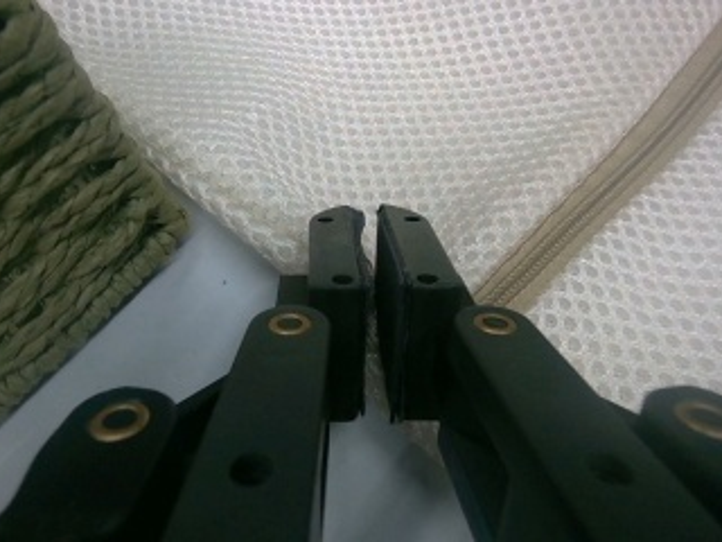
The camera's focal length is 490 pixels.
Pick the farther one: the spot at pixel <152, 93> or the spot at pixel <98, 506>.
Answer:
the spot at pixel <152, 93>
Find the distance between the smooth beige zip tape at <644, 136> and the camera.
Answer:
approx. 12.6 cm
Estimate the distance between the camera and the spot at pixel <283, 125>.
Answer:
approx. 12.2 cm
